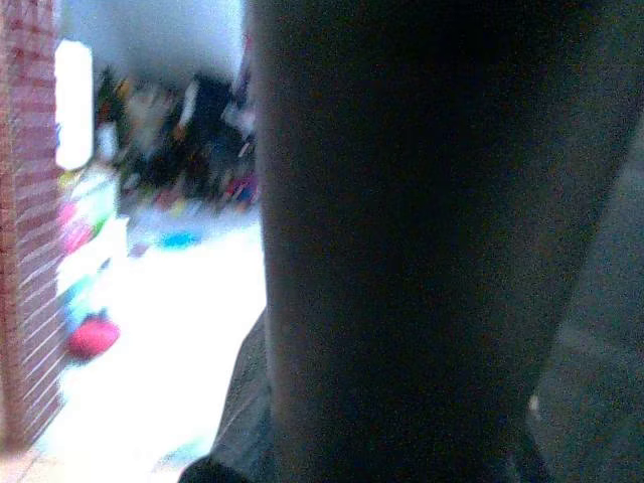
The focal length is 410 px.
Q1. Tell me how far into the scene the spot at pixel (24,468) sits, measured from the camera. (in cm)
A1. 96.9

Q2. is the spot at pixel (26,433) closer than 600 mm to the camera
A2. No

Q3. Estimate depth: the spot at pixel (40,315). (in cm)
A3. 97.2

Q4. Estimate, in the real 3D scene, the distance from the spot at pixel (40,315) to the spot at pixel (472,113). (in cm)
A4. 116.4

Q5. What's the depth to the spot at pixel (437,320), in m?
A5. 0.061

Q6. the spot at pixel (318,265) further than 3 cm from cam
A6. Yes

